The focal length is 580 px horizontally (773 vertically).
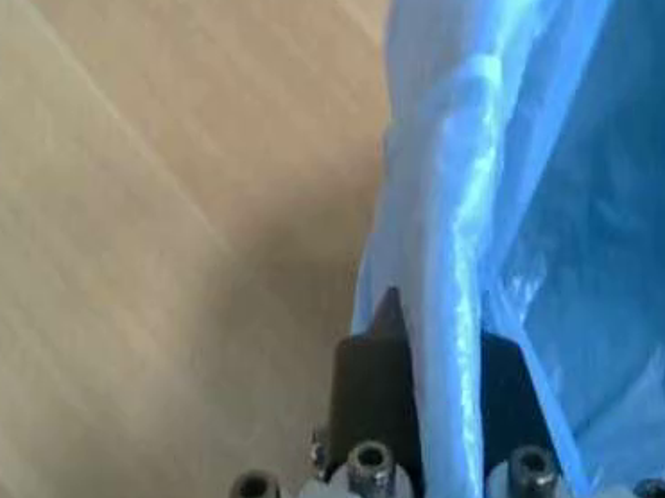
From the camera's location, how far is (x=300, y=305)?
1.055 ft

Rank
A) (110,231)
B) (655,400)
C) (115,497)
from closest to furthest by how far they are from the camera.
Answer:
(655,400) < (115,497) < (110,231)

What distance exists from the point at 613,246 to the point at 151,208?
237 millimetres

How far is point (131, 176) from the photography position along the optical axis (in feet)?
1.085

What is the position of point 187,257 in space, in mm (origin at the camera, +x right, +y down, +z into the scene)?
(-79, 4, 323)

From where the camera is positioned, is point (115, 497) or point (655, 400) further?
point (115, 497)

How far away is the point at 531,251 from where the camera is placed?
24.4cm

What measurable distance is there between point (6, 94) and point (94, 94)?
1.79 inches

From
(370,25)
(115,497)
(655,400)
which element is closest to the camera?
(655,400)

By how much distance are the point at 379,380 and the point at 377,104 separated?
265mm

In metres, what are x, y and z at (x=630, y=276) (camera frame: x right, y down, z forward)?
(0.127, 0.009, 0.238)

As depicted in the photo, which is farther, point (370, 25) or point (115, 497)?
point (370, 25)

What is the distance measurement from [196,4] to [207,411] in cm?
18.5

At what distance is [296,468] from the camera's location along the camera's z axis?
0.968ft

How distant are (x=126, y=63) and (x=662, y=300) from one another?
29.7 cm

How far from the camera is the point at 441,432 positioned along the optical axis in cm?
9.0

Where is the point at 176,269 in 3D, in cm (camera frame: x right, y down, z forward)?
(-8.4, 0.9, 32.0)

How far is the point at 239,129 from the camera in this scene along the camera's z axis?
13.61 inches

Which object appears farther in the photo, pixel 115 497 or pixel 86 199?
pixel 86 199

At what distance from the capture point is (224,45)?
35.9 centimetres

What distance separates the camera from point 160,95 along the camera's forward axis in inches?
13.60

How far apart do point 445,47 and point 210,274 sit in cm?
22.7

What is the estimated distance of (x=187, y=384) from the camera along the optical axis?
30.4 centimetres
